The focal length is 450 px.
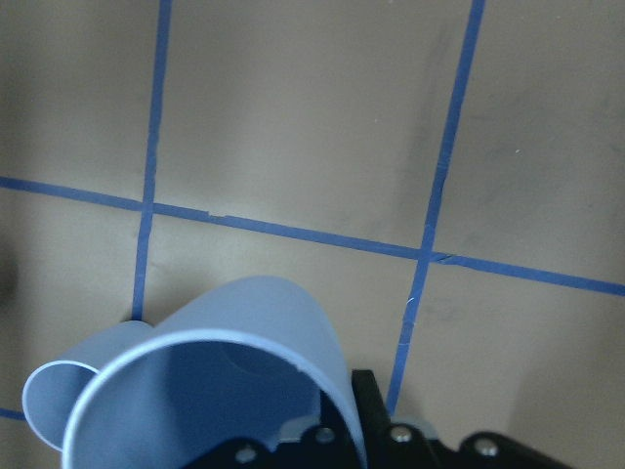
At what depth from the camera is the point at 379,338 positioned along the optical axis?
1.344ft

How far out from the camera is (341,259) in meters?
0.397

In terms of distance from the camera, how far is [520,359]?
404 mm

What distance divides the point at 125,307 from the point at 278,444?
348 mm

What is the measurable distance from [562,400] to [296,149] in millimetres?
327

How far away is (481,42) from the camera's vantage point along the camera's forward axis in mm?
351

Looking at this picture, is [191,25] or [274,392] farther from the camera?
[191,25]

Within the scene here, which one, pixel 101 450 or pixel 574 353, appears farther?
pixel 574 353

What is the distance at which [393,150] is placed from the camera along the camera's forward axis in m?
0.374

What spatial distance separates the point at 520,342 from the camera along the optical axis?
1.313 ft

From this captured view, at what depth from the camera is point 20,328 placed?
1.432 feet

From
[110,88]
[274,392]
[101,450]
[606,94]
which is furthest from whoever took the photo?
[110,88]

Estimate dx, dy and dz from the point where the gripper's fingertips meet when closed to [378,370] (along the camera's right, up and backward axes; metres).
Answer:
(0.047, -0.067, -0.256)

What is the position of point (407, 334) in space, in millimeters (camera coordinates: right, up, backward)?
(83, -90, -407)

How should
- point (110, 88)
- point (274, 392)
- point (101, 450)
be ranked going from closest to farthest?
point (101, 450), point (274, 392), point (110, 88)

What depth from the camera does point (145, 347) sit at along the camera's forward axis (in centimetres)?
12.7

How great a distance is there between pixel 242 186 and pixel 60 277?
195 millimetres

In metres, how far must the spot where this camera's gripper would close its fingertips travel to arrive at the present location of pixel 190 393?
0.075

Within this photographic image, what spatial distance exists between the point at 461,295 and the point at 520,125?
14.9 cm

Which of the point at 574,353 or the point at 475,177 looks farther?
the point at 574,353

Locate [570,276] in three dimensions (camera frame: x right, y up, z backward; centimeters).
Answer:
(21.7, -3.5, -38.4)

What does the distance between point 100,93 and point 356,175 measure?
228 millimetres

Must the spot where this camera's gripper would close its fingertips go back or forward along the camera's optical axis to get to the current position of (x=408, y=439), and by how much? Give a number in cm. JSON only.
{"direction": "back", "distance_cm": 4.9}

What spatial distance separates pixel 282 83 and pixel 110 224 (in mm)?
197

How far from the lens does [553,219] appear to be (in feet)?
1.232

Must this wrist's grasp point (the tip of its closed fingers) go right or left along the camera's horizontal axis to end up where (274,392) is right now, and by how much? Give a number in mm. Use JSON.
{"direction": "left", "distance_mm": 31}

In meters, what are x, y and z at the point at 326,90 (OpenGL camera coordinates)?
(0.010, 0.117, -0.368)
